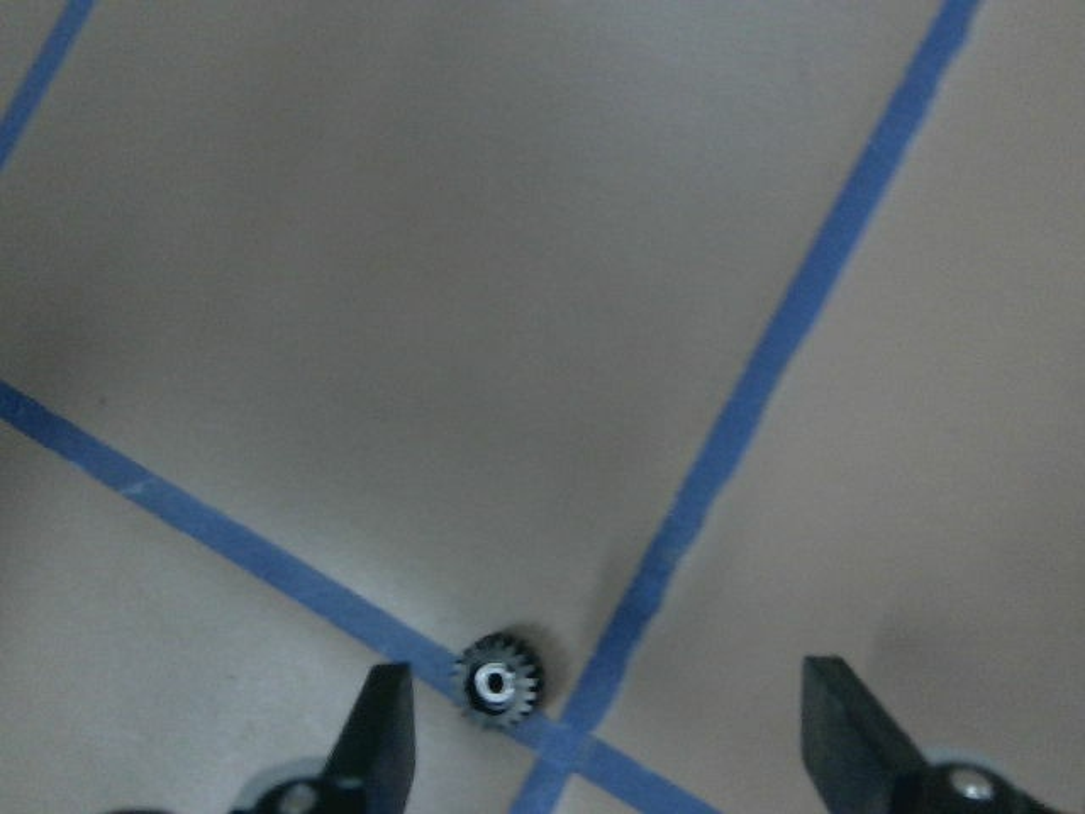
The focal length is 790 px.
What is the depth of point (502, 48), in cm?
22.1
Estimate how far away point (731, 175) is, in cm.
20.4
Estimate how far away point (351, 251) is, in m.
0.222
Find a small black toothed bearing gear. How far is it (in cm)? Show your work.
Pixel: (499, 670)
Edge pixels: (476, 641), (521, 719)
Apparent size = √((521 − 476)² + (719 − 641)²) = 90 px
Physical size ≈ 2.2 cm
Depth = focal length × physical size ÷ apparent size = 790 × 2.2 ÷ 90 = 19.3 cm
